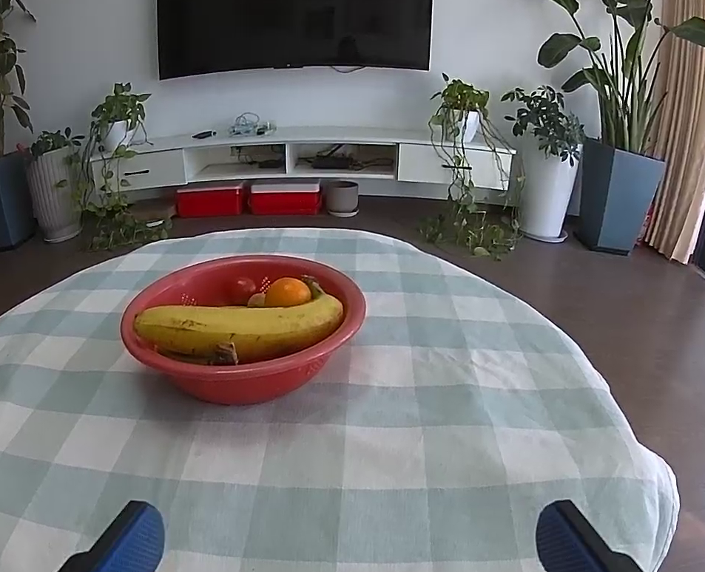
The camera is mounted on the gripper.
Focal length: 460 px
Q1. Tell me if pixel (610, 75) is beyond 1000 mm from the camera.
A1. Yes

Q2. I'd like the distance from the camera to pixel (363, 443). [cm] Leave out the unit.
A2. 28.5

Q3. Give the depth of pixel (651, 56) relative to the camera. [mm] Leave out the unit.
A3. 1803

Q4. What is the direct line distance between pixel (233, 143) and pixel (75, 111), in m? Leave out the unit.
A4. 1.009

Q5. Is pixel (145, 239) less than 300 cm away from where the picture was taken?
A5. Yes

